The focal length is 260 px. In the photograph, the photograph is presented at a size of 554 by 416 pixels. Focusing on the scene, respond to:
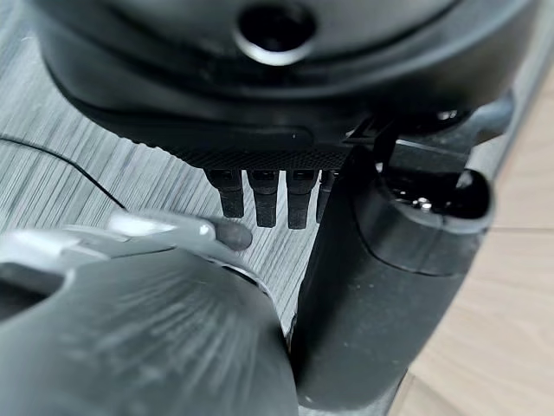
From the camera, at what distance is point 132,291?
0.276 ft

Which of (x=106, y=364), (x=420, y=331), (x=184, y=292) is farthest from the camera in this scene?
(x=184, y=292)

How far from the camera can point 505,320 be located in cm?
53.2

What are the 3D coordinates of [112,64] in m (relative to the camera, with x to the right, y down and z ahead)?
(-0.034, -0.030, 0.051)

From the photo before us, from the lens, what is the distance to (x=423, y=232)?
54 mm

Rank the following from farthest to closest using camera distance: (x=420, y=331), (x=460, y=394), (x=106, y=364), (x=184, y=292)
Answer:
(x=460, y=394) → (x=184, y=292) → (x=420, y=331) → (x=106, y=364)

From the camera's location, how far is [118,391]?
40 mm

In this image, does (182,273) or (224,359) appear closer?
(224,359)

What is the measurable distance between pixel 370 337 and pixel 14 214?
70.8 cm

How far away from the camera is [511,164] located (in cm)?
69.4

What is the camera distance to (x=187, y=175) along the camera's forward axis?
1.845 feet

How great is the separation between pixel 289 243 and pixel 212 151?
21.73 inches

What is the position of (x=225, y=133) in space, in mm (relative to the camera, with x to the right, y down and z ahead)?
(-15, -20, 63)

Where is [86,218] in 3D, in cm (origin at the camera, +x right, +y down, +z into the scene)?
(-41.1, 0.1, 52.9)

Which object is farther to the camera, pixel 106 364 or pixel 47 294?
pixel 47 294

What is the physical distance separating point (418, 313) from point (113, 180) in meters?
0.619

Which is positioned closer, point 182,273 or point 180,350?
point 180,350

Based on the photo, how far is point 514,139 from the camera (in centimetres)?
72.0

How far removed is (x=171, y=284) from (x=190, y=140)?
0.055 meters

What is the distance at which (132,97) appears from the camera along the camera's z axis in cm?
5.6

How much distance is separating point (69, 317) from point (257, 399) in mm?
48

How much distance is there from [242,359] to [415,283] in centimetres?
5.2

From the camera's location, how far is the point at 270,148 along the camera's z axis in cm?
7.1
